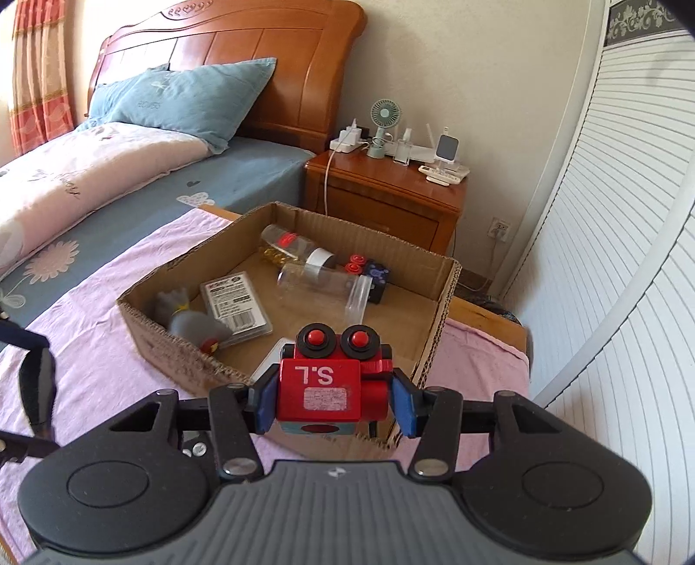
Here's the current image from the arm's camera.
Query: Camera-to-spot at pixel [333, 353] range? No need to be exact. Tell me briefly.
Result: The depth is 14 cm.
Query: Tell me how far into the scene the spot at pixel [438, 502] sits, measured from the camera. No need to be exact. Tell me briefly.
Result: Estimated at 5 cm.
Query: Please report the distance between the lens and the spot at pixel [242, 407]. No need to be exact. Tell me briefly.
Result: 9 cm.
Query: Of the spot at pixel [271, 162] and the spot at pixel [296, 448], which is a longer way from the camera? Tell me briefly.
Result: the spot at pixel [271, 162]
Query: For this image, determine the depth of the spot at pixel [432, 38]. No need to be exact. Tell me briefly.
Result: The depth is 84 cm.
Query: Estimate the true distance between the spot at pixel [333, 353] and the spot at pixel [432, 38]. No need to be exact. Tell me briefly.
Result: Around 123 cm.
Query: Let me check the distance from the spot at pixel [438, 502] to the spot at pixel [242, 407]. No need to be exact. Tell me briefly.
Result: Looks like 7 cm.
